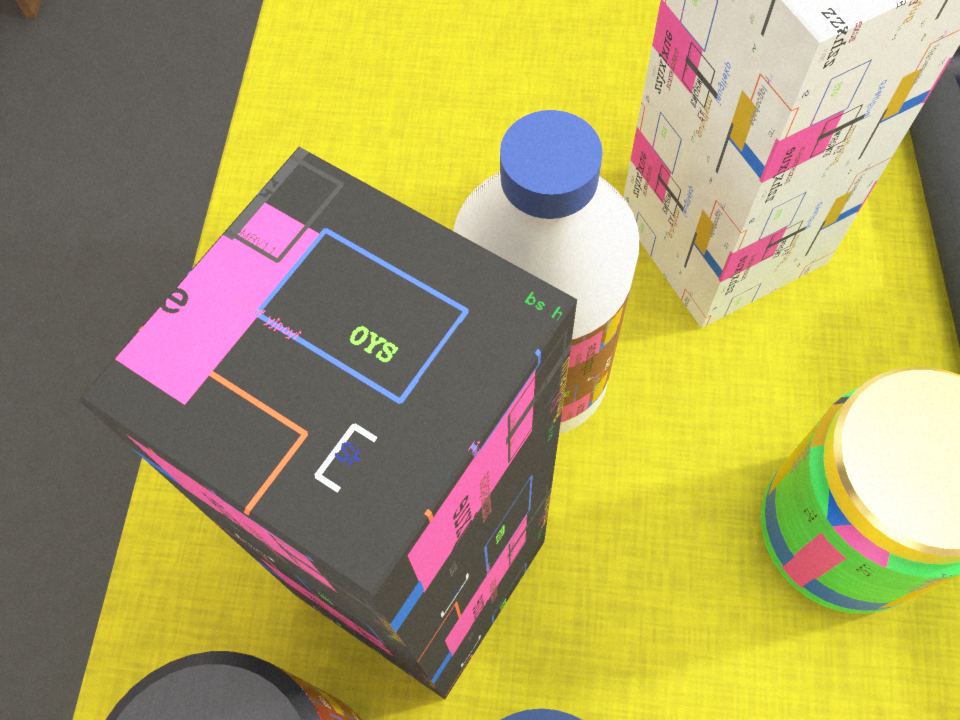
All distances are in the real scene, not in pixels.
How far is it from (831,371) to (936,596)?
0.102 m

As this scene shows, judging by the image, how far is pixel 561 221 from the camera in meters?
0.292

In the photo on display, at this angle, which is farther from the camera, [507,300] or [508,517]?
[508,517]

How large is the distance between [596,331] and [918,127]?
0.231 m

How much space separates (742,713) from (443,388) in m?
0.243

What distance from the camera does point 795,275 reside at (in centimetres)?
43.7

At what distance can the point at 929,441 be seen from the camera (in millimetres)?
310

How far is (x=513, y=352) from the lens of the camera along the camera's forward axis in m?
0.194

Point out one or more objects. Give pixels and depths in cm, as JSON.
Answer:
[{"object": "box", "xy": [358, 410], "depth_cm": 19.0}]

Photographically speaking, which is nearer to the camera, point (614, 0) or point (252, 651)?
point (252, 651)

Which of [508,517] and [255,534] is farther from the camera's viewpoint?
[508,517]

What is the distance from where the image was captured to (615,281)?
314mm

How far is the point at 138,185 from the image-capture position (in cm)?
134.5

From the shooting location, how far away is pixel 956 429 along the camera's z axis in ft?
1.020

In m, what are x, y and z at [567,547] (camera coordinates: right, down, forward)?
(0.036, 0.077, 0.395)

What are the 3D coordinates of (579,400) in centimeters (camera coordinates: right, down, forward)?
(4.0, 1.6, 38.6)

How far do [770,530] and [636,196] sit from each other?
157mm

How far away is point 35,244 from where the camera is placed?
51.58 inches
